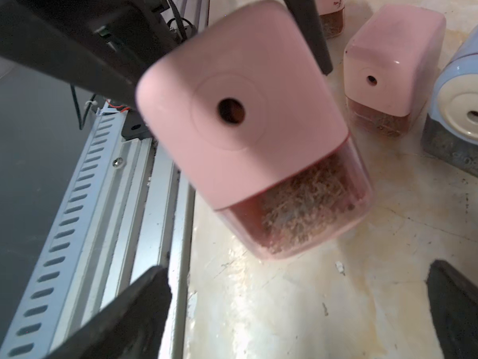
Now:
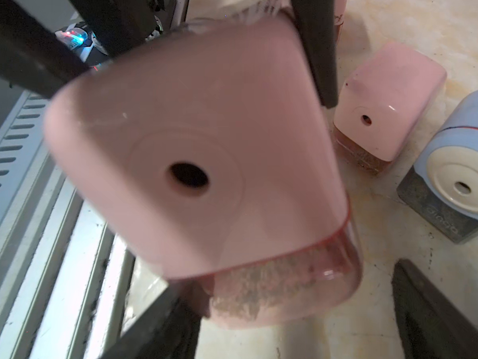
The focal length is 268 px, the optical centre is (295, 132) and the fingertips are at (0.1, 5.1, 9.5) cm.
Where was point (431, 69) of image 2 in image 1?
[429, 17]
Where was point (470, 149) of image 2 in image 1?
[472, 74]
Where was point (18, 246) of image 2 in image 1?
[100, 250]
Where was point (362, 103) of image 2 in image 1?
[364, 65]
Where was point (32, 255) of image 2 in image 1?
[111, 255]
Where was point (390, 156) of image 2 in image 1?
[404, 110]
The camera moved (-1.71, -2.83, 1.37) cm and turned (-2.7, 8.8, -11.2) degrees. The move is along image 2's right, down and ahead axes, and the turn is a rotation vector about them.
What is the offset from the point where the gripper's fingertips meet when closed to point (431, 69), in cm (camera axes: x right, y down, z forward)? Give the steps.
Same point in image 1: (429, 17)
Lens distortion: small, but non-square pixels can throw off triangulation
Depth ≈ 19.3 cm
Right of the camera ≈ 9.8 cm
Down from the camera ≈ -4.2 cm
Offset = (right, down, depth) − fingertips = (9.8, -4.2, 19.3) − (0.1, 5.1, 9.5) = (9.7, -9.3, 9.8) cm
Would the fingertips close on that exact spot? no
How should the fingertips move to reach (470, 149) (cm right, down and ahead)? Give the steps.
Same point in image 1: (472, 74)
Lens distortion: small, but non-square pixels can throw off triangulation
Depth ≈ 14.6 cm
Right of the camera = (x − centre x) × depth ÷ focal length = (470 − 295) × 14.6 ÷ 268 = 9.5 cm
Down from the camera = (y − centre y) × depth ÷ focal length = (149 − 132) × 14.6 ÷ 268 = 0.9 cm
Offset = (right, down, depth) − fingertips = (9.5, 0.9, 14.6) − (0.1, 5.1, 9.5) = (9.4, -4.2, 5.1) cm
Would the fingertips close on that exact spot? no
